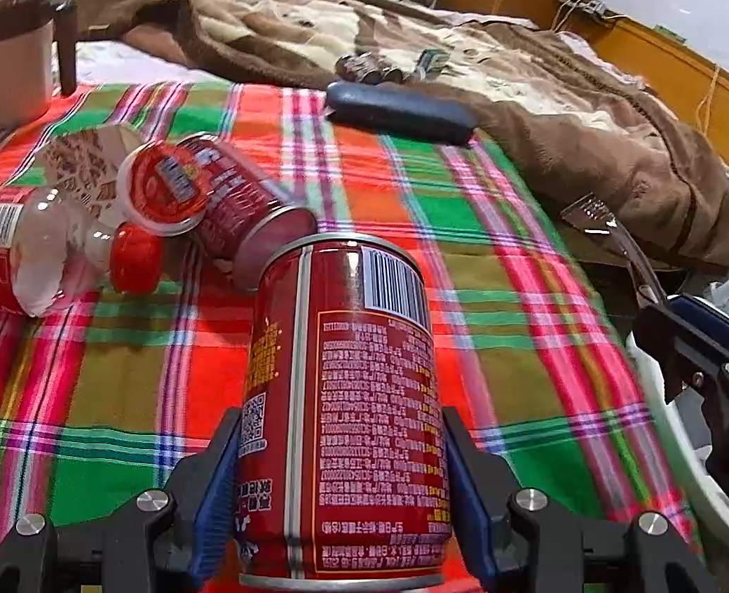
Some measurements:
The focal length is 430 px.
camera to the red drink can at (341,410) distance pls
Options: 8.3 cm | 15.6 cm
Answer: 8.3 cm
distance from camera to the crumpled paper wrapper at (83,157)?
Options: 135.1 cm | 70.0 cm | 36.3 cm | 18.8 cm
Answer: 18.8 cm
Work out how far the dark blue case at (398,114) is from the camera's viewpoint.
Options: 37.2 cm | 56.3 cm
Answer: 37.2 cm
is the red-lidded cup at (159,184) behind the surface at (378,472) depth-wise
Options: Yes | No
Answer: Yes
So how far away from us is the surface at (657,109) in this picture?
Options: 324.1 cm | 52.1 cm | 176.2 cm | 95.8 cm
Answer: 95.8 cm
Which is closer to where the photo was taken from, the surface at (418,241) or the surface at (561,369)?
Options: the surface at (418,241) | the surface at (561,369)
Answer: the surface at (561,369)
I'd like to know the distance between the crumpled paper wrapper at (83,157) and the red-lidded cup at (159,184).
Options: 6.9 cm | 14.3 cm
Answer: 6.9 cm
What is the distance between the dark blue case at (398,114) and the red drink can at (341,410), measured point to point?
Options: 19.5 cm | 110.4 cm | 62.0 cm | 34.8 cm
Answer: 34.8 cm
